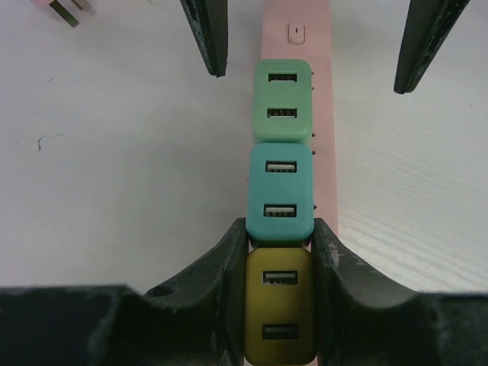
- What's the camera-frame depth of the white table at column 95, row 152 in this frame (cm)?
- 20.9 cm
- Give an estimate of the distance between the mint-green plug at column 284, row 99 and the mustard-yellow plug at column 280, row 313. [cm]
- 8.4 cm
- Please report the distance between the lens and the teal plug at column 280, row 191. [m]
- 0.126 m
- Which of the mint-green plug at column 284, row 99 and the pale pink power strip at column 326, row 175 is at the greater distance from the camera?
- The pale pink power strip
